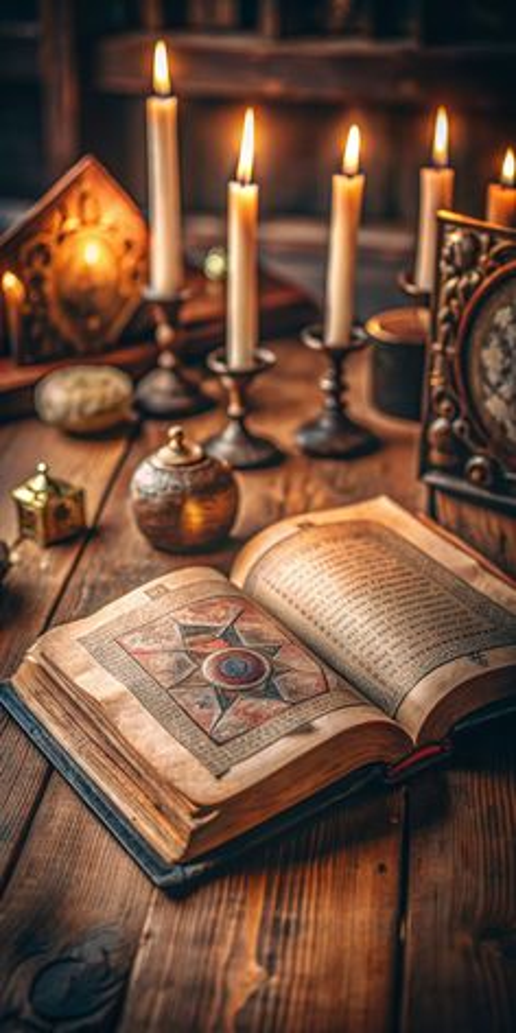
> What's larger, the candle flame at pixel (245, 149) or the ornate metal candle holder at pixel (335, 408)? Answer in JSON.
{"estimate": "ornate metal candle holder"}
> Edge to edge, how wide is the lidded wooden jar at pixel (184, 495)? Answer in cm. Answer in JSON.
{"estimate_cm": 6.6}
> which is deeper the book's left page at pixel (195, 690) or the ornate metal candle holder at pixel (335, 408)
Answer in JSON.
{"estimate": "ornate metal candle holder"}
